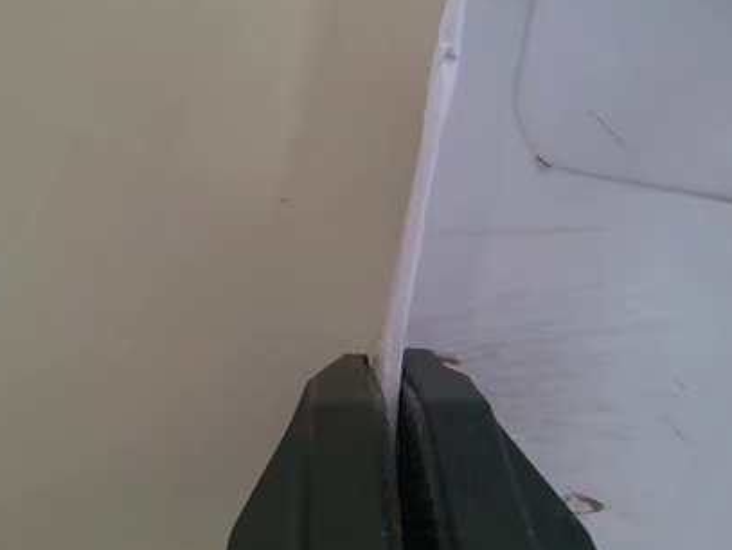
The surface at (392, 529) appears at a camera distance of 6.3 cm.
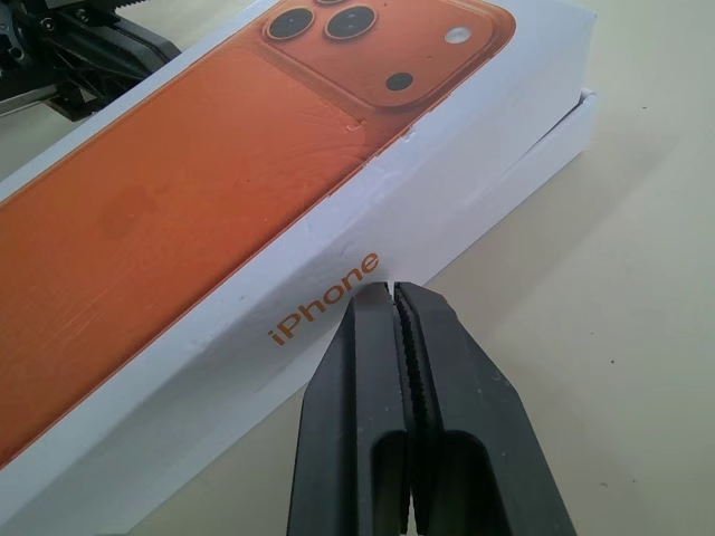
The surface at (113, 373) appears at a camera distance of 8.3 cm.
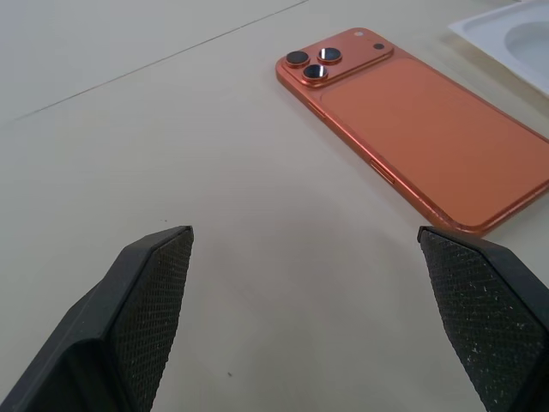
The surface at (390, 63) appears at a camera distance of 21.6 cm.
